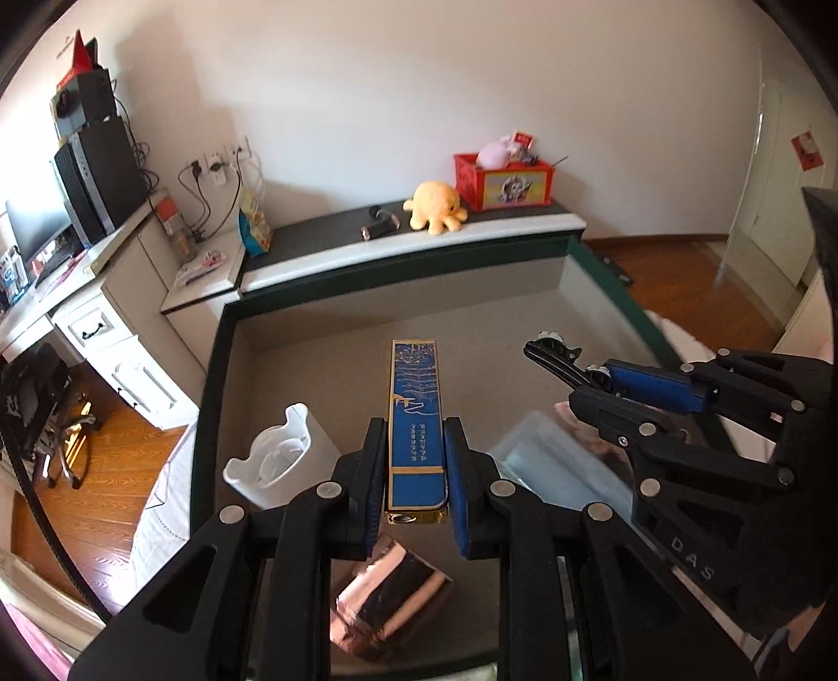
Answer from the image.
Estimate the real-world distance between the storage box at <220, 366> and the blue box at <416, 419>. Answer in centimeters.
Approx. 15.9cm.
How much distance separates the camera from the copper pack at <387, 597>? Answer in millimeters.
Approx. 100mm.
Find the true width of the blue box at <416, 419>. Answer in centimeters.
Approx. 1.9cm.
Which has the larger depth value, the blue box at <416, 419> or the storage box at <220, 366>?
The storage box.
